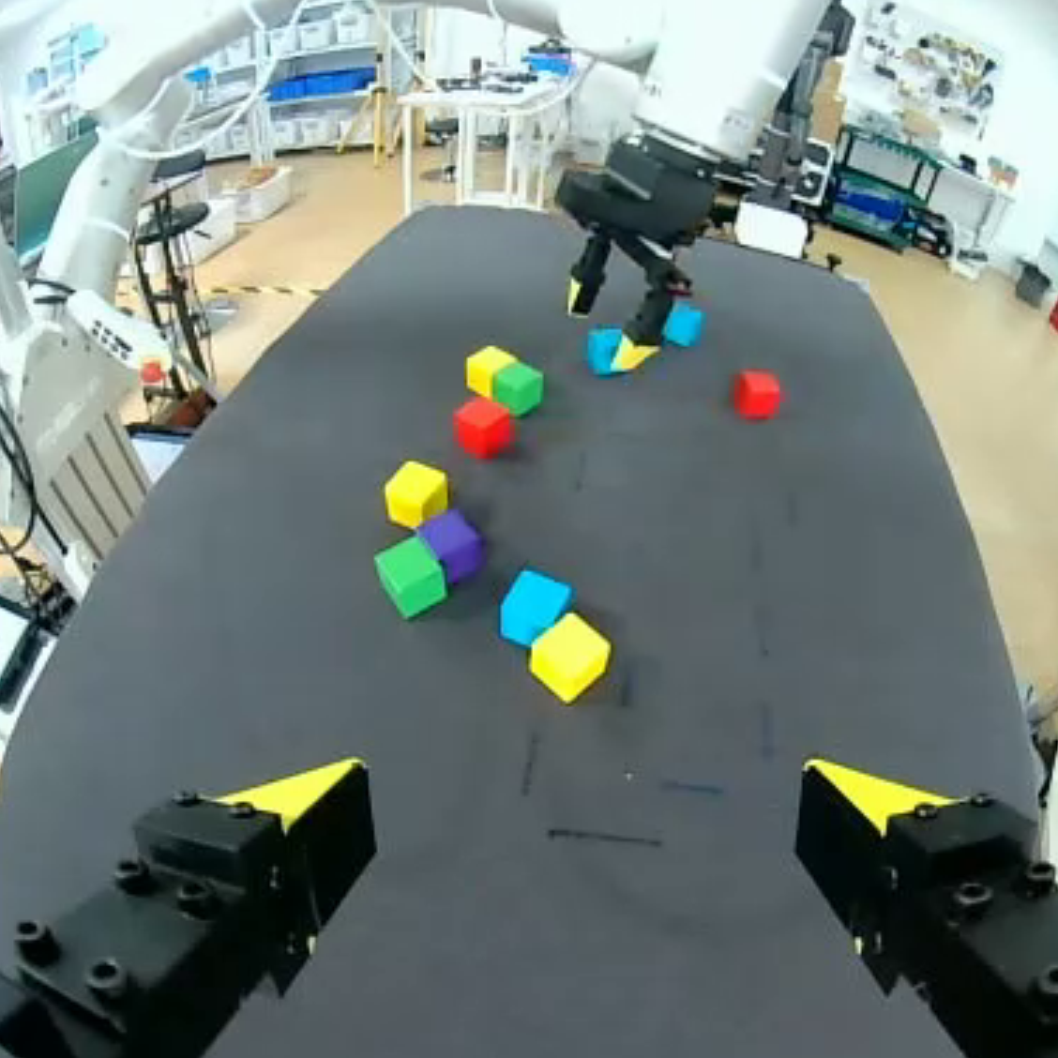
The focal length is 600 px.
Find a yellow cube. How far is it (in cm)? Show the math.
Position in the image: (572, 654)
Edges: (542, 683), (594, 631)
Size in pixels = √((594 - 542)² + (683 - 631)²) = 74 px
Actual size ≈ 4.0 cm
Distance = focal length · actual size / size in pixels = 600 · 4.0 / 74 = 32.4 cm
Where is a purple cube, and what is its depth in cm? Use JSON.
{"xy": [448, 533], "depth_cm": 34.4}
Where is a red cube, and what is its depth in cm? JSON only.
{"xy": [752, 386], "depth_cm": 48.8}
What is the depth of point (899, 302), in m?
2.666
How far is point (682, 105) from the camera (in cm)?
32.2
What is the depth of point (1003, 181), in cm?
304.2
